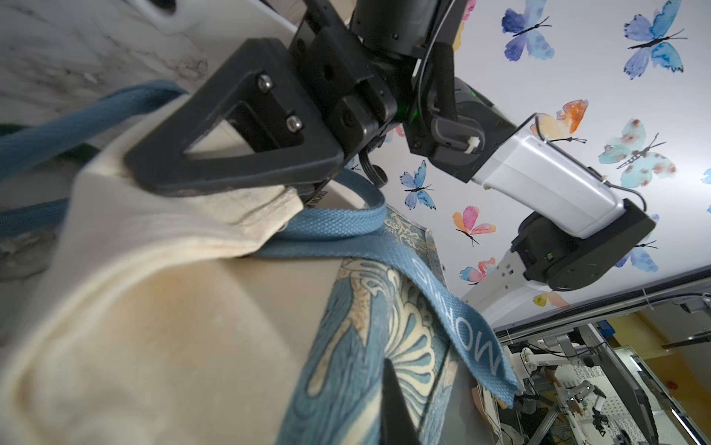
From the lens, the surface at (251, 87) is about 101 mm away.
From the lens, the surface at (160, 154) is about 79 mm away.
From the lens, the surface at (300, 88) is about 105 mm away.
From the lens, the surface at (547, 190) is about 236 mm away.
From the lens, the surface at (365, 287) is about 100 mm away.
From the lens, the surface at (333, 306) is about 92 mm away.
